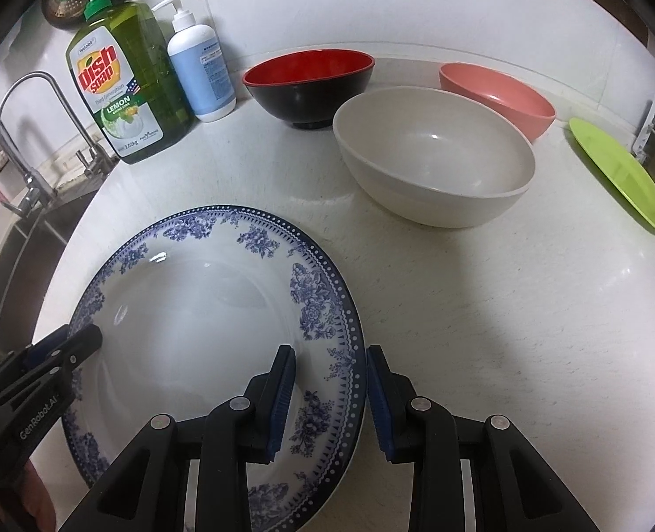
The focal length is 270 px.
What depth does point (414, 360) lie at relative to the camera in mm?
116

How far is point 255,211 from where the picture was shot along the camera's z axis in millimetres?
154

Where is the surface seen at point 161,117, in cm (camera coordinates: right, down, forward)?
(-18.2, -16.7, 22.5)

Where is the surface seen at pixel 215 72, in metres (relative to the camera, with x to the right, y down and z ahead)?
(-0.123, -0.215, 0.222)

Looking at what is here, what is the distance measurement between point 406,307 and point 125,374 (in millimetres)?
165

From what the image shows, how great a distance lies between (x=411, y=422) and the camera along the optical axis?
0.067m

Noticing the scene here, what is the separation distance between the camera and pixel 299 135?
0.222 meters

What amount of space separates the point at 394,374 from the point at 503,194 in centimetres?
9.0

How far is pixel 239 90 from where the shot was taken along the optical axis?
11.02 inches

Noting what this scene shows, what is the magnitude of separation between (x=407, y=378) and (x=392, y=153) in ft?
0.502

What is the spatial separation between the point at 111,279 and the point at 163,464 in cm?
15.6

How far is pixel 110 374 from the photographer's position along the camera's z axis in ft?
0.383

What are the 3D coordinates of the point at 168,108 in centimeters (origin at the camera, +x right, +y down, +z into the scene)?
(-17.6, -17.8, 22.6)

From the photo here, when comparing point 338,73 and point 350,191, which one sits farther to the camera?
point 338,73

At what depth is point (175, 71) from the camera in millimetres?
210

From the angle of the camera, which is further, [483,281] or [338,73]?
[338,73]

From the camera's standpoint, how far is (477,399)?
101 mm

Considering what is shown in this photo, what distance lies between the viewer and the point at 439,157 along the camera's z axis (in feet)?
0.586

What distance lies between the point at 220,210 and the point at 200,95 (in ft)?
0.634

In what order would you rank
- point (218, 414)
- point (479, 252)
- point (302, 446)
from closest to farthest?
point (218, 414), point (302, 446), point (479, 252)

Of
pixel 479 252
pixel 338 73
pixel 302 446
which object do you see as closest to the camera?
pixel 302 446

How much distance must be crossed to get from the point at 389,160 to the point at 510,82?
203 mm

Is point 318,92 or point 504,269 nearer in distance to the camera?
point 504,269
